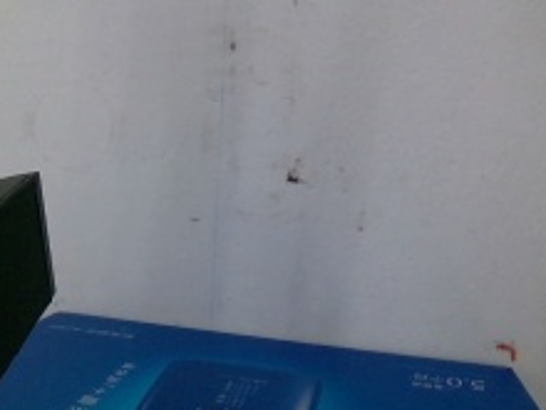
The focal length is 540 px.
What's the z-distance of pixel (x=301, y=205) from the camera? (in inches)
11.0 inches.
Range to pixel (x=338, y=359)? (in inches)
Maybe 10.4 inches.
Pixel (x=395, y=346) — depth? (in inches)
Pixel (x=395, y=346) sits about 11.0 inches away.
